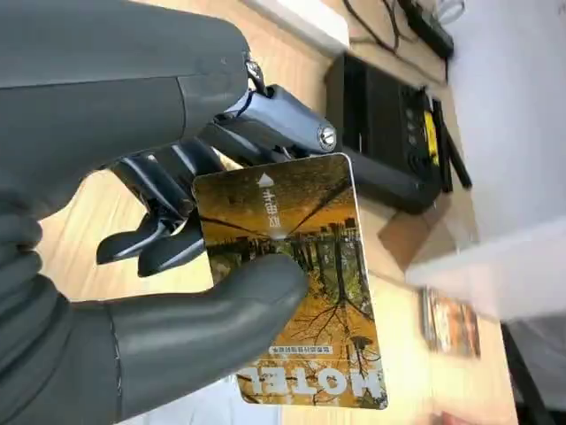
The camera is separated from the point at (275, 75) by 412 mm.
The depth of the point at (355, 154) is 361 mm.
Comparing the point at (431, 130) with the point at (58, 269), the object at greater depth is the point at (431, 130).
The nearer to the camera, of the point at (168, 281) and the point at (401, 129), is the point at (168, 281).
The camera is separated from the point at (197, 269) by 258 mm.
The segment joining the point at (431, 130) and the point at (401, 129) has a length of 41 mm.
